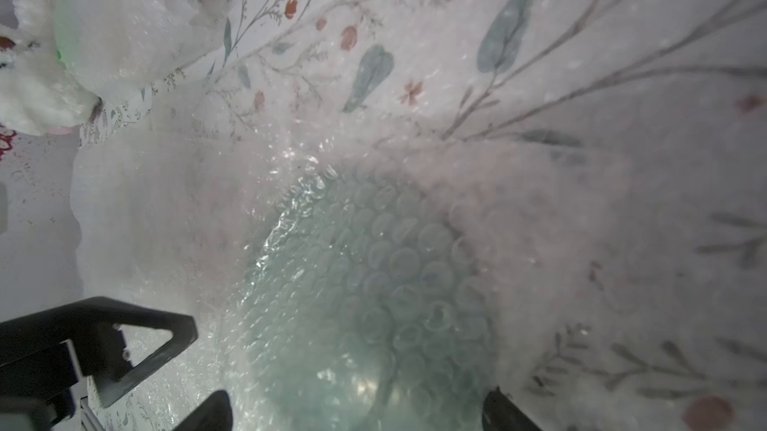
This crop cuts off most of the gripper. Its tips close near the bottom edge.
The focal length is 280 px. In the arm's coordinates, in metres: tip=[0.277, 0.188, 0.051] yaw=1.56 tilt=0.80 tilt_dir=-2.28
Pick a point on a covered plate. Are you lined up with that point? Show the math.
Covered plate: at (372, 307)
Going straight down, the gripper lands at: (414, 372)
Error right in the image ≈ -0.023 m
Error up in the image ≈ 0.025 m
Image right, in the arm's axes = (cos(yaw), sin(yaw)) = (cos(1.56), sin(1.56)) = (0.011, 1.000)
Image up, in the arm's axes = (-sin(yaw), cos(yaw)) = (-1.000, 0.011)
Move = error right * image right + error up * image up = -0.023 * (0.011, 1.000) + 0.025 * (-1.000, 0.011) = (-0.025, -0.023) m
New position = tip + move = (0.277, 0.188) + (-0.025, -0.023) = (0.252, 0.165) m
Length of the move = sqrt((-0.025)^2 + (-0.023)^2) = 0.034 m
Lined up (within 0.02 m)? 0.034 >= 0.02, so no
